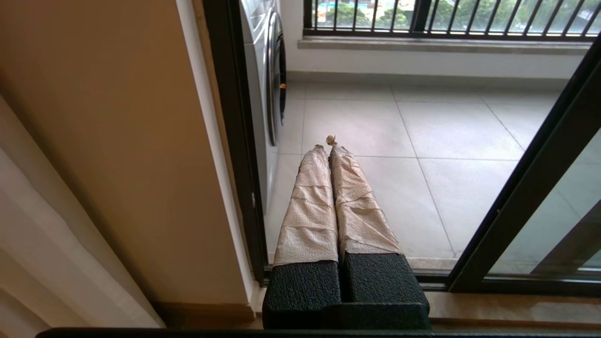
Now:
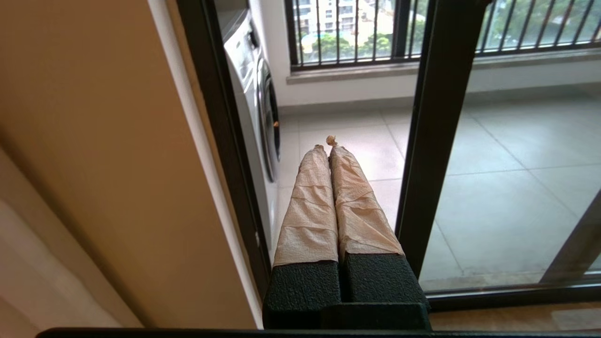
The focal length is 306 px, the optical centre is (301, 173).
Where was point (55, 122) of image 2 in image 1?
[42, 45]
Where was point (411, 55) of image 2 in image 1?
[431, 31]
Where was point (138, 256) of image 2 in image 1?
[129, 204]
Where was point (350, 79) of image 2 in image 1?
[364, 49]
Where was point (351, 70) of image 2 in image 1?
[366, 40]
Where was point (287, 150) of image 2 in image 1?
[291, 117]
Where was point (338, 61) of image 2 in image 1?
[353, 28]
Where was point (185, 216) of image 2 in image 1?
[181, 166]
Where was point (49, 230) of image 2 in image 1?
[34, 164]
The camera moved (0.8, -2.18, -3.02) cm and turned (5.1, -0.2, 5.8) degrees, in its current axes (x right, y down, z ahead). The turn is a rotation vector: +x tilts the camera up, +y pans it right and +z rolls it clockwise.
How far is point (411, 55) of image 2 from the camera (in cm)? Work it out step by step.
In image 1: (431, 31)
Lens distortion: small
With the camera's turn undone = (431, 31) rotated by (-5.1, 0.2, -5.8) degrees = (414, 51)
Parallax in y = 51 − 55 = -4 px, too small to triangulate
Estimated depth ≈ 200.4 cm
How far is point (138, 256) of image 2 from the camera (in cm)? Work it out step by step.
In image 1: (129, 204)
Lens distortion: small
With the camera's turn undone = (129, 204) rotated by (-5.1, 0.2, -5.8) degrees = (133, 249)
Parallax in y = 249 − 256 = -7 px, too small to triangulate
Estimated depth ≈ 58.2 cm
